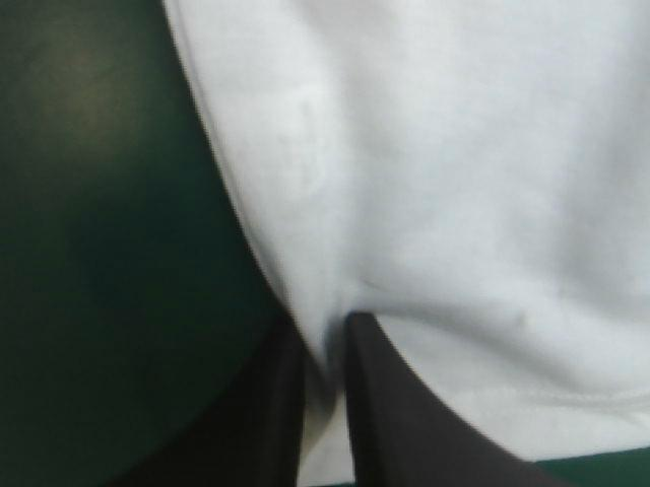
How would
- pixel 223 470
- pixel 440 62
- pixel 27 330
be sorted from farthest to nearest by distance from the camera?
pixel 27 330
pixel 440 62
pixel 223 470

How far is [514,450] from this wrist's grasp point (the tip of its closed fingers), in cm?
5.9

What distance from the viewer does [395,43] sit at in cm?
8.5

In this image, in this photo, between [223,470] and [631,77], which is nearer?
[223,470]

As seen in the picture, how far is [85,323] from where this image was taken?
0.109 metres

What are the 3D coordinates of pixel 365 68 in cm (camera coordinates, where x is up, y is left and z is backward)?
(2.6, -0.8, -8.7)

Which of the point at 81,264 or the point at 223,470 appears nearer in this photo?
the point at 223,470

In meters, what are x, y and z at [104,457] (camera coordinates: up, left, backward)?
(-0.059, 0.054, -0.126)

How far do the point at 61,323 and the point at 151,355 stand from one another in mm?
20

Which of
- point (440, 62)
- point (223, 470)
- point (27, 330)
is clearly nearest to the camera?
point (223, 470)

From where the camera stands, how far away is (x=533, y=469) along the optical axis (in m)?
0.061

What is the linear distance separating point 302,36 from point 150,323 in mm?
68

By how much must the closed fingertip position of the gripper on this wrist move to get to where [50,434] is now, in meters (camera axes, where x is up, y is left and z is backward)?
(-0.021, 0.067, -0.002)

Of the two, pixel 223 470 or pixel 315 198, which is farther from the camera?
pixel 315 198

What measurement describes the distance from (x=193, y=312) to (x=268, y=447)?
0.048 meters

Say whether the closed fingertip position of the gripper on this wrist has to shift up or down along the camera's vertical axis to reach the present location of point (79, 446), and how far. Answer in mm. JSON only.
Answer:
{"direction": "down", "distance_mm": 24}

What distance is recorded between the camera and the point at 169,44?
85 mm

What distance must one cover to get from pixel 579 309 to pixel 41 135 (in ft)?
0.381

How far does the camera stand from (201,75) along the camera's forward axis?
86mm

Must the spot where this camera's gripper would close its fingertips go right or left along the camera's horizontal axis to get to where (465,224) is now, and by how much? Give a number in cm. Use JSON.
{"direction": "right", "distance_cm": 2.8}

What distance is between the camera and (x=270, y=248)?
0.325ft

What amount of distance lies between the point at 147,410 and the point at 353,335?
0.180 ft

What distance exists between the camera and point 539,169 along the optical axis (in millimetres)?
99

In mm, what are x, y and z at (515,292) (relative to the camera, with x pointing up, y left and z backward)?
(-16, -42, -110)

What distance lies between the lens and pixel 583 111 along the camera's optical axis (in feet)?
0.309

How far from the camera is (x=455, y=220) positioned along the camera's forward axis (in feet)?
0.332
